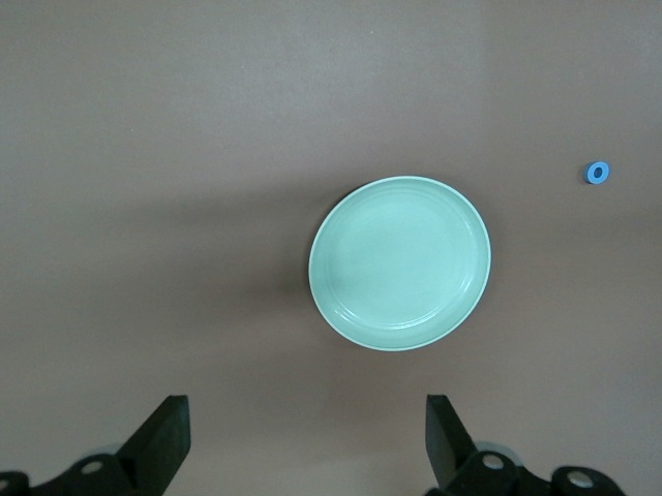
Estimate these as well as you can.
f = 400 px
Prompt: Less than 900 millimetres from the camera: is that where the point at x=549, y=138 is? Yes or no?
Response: yes

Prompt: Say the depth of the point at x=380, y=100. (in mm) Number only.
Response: 400

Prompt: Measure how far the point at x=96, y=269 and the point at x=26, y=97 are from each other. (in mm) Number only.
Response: 173

